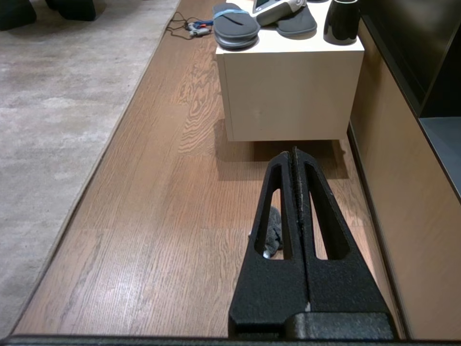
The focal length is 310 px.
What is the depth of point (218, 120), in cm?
125.3
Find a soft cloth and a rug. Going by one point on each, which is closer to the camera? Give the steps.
Soft cloth: pixel (235, 24), depth: about 81.2 cm
Rug: pixel (51, 72), depth: about 150.7 cm
Comparison: 81.2 < 150.7
Closer to the camera: soft cloth
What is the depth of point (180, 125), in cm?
122.9
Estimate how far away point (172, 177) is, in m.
1.043
